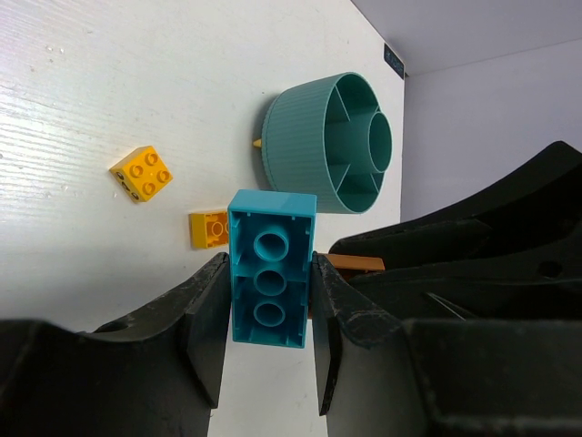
Input: How far is the spot at pixel (326, 259) located from the spot at pixel (155, 371)? [metres] Tell me briefly.
Output: Best guess: 0.082 m.
Input: Check if the spot at pixel (305, 361) is closer to camera than the spot at pixel (155, 371). (yes/no)
Output: No.
Input: Measured from the camera, is the spot at pixel (438, 208) farther than the spot at pixel (326, 259)? (yes/no)
Output: Yes.
